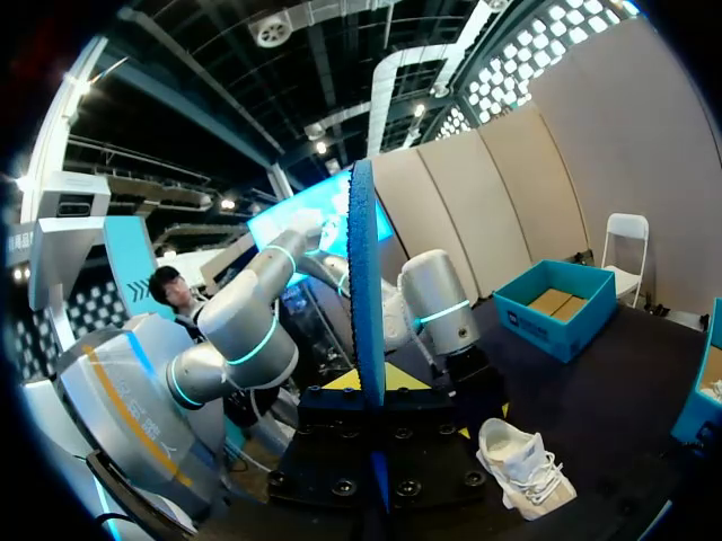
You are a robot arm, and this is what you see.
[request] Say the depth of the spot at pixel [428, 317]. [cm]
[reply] Approximately 40.5 centimetres
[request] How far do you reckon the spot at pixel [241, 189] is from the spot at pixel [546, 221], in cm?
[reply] Approximately 601.6 centimetres
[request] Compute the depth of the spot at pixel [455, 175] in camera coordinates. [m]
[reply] Approximately 2.194 metres
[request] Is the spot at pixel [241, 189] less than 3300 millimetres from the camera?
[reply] No
